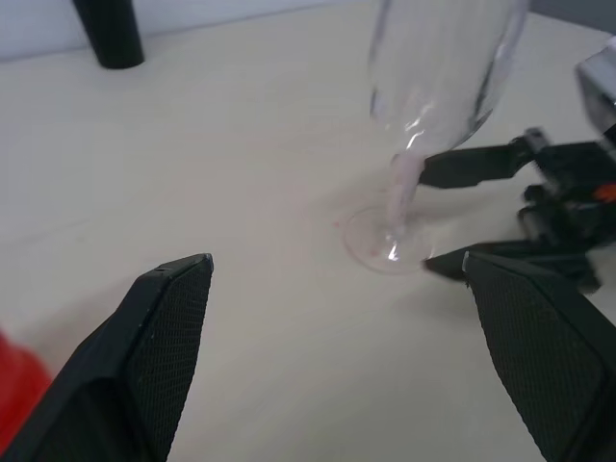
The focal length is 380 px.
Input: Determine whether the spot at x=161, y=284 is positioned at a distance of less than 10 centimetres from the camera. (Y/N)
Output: Y
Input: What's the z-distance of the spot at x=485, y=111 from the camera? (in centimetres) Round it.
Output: 18
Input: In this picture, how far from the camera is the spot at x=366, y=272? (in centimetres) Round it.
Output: 26
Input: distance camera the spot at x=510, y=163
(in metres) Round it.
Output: 0.25
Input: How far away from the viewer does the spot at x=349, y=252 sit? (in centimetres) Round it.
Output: 27
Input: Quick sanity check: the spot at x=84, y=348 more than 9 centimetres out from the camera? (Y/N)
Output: N
